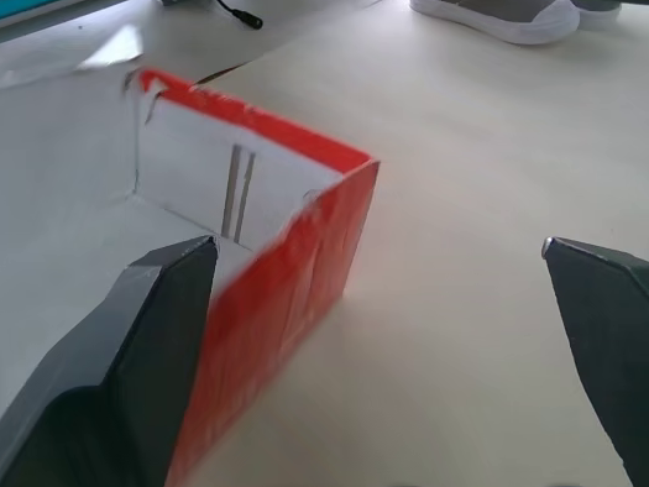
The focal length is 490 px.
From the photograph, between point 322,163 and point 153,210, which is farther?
point 153,210

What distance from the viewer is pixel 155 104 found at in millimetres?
233

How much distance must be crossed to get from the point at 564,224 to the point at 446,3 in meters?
0.279

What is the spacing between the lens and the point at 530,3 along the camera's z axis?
1.388 ft

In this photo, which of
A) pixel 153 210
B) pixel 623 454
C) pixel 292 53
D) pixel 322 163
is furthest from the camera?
pixel 292 53

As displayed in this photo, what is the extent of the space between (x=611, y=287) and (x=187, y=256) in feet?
0.239

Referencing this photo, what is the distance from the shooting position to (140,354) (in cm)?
6.8

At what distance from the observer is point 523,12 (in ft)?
1.402

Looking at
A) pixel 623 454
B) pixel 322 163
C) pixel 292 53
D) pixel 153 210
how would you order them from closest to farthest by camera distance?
1. pixel 623 454
2. pixel 322 163
3. pixel 153 210
4. pixel 292 53

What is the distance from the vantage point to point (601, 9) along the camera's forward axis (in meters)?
0.444

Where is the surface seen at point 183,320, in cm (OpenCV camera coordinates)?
(-2.4, 1.3, 8.4)

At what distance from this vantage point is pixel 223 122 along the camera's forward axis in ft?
0.722

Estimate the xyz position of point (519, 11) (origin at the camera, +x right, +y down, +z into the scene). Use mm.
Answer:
(178, -212, 428)

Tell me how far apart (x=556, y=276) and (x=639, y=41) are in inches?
18.66

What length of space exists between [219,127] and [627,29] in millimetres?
449

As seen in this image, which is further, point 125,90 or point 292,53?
point 292,53

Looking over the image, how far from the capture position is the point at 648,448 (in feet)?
0.231

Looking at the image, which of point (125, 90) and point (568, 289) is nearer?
point (568, 289)

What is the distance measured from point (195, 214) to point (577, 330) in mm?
203

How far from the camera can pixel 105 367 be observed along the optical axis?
6.2 centimetres

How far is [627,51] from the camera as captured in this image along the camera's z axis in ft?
1.416

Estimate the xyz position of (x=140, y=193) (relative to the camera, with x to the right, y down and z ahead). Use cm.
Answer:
(-10.0, -2.7, 26.7)
